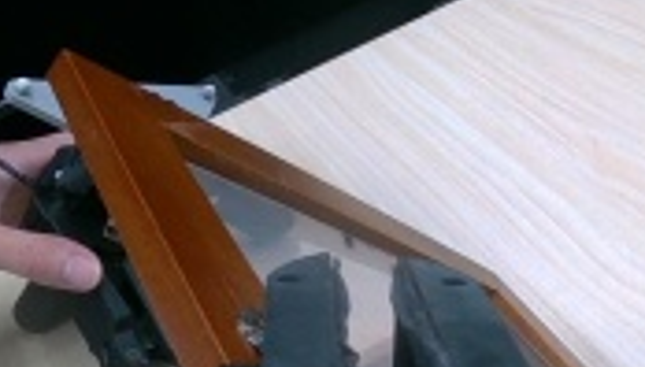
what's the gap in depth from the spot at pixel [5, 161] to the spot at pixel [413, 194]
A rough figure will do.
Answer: Around 10 cm.
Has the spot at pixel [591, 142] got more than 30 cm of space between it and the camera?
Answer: Yes.
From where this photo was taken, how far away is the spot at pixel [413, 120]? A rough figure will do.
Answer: Around 51 cm.
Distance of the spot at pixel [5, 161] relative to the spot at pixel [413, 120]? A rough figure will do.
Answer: Around 25 cm.
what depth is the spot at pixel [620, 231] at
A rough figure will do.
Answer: Around 40 cm.
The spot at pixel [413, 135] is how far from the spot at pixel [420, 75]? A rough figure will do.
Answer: Around 6 cm.
